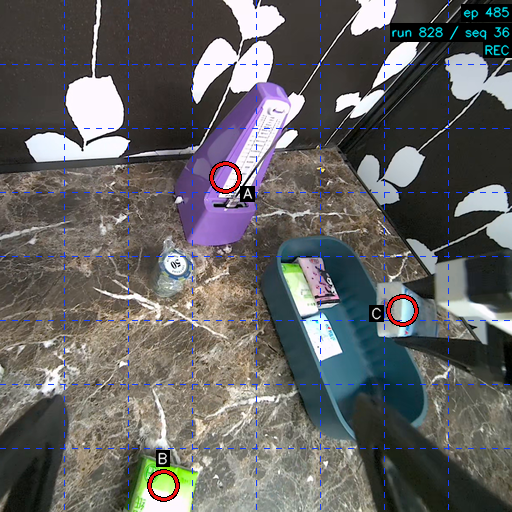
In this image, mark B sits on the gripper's left.
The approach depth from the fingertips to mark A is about twenty-nine centimetres.
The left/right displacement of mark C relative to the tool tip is nineteen centimetres to the right.
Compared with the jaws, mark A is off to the right.
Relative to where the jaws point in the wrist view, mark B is nineteen centimetres down.
